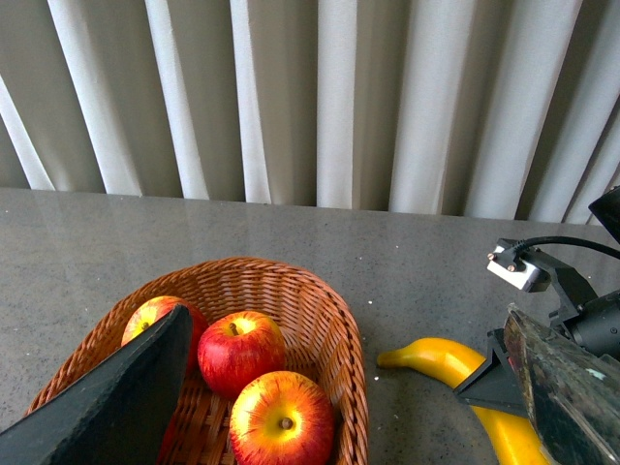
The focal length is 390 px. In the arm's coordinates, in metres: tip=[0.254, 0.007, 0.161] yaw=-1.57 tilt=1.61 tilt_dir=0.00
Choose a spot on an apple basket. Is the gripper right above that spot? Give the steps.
Apple basket: at (320, 300)
Spot straight below the gripper: below the image
Gap right in the image: about 0.006 m
Gap up in the image: about 0.229 m
Image right, in the arm's axes = (cos(yaw), sin(yaw)) = (cos(-1.57), sin(-1.57)) = (0.001, -1.000)
Image up, in the arm's axes = (-sin(yaw), cos(yaw)) = (1.000, 0.001)
Move = gap right * image right + gap up * image up = 0.006 * (0.001, -1.000) + 0.229 * (1.000, 0.001) = (0.229, -0.006) m
Goal = tip + move = (0.254, 0.007) + (0.229, -0.006) = (0.483, 0.001) m
Length of the move = sqrt(0.229^2 + (-0.006)^2) = 0.229 m
Lined up (within 0.02 m)? 0.229 >= 0.02, so no
